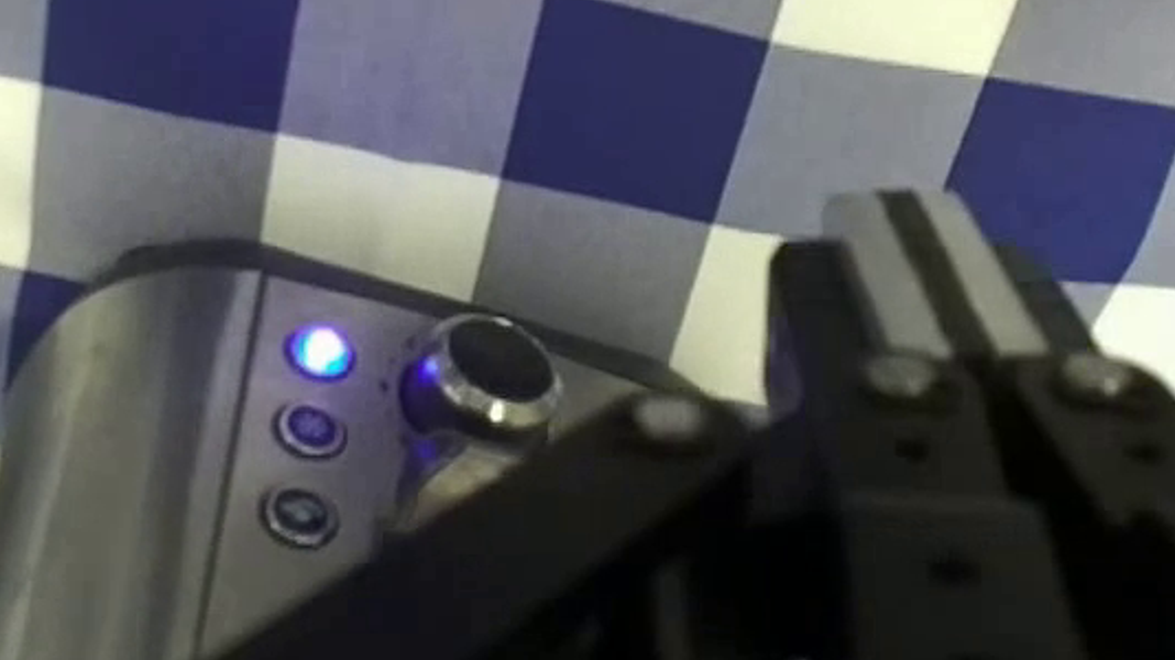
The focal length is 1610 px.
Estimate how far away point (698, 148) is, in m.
0.324
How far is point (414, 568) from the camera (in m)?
0.102
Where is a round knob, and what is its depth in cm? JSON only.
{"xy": [480, 390], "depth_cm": 27.6}
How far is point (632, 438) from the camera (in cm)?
11.7
